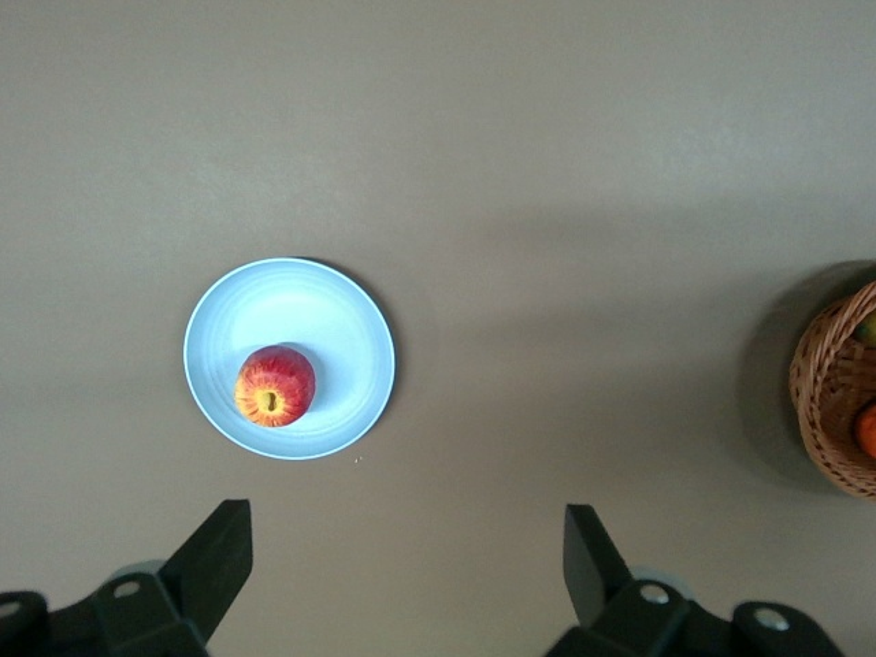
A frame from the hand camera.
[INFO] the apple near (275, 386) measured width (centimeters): 6.8
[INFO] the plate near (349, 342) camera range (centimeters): 51.6
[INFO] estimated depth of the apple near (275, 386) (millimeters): 462
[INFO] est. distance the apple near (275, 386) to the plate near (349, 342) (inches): 3.4
